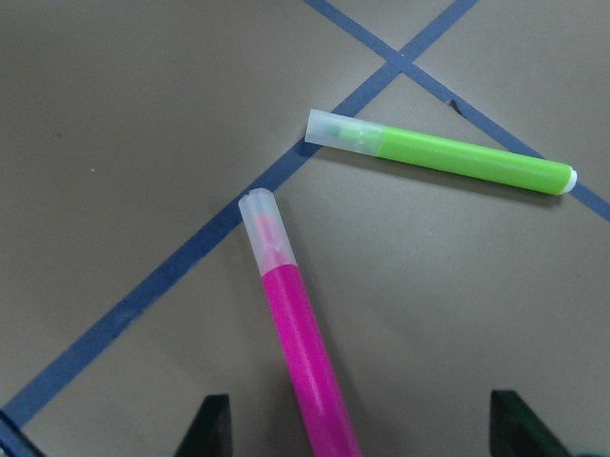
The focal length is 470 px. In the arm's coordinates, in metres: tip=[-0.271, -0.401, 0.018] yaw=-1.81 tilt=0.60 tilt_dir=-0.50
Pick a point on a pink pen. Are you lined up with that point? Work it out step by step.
Pink pen: at (306, 372)
Going straight down, the gripper lands at: (351, 411)
Gap right in the image ~ -0.017 m
Gap up in the image ~ 0.012 m
Image right, in the arm's axes = (cos(yaw), sin(yaw)) = (cos(-1.81), sin(-1.81)) = (-0.237, -0.972)
Image up, in the arm's axes = (-sin(yaw), cos(yaw)) = (0.972, -0.237)
Move = gap right * image right + gap up * image up = -0.017 * (-0.237, -0.972) + 0.012 * (0.972, -0.237) = (0.016, 0.014) m
Goal = tip + move = (-0.271, -0.401) + (0.016, 0.014) = (-0.255, -0.387) m
Distance to move = sqrt(0.016**2 + 0.014**2) = 0.021 m
Lined up (within 0.02 m)? 0.021 >= 0.02, so no
